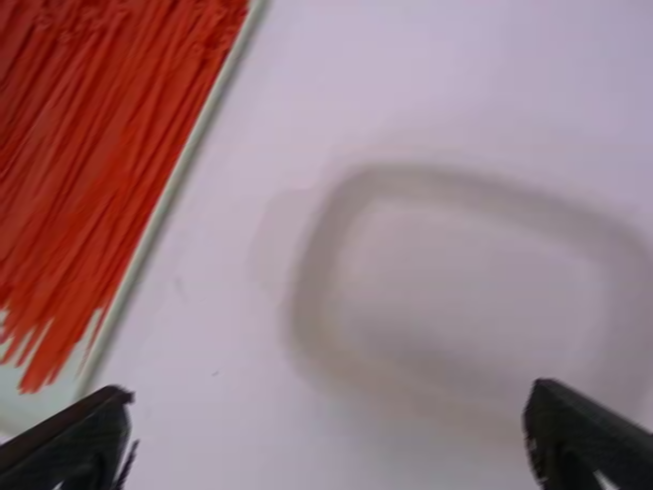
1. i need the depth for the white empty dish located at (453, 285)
The camera is 0.253m from the white empty dish located at (453, 285).
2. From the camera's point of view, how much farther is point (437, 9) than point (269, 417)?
by 0.041m
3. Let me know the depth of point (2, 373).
Looks like 0.287m.
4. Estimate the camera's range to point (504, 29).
Point (504, 29) sits about 0.285m away.
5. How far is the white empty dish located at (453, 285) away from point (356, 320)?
I get 0.063m.
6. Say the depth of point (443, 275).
I'd estimate 0.256m.
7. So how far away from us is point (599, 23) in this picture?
About 0.276m.
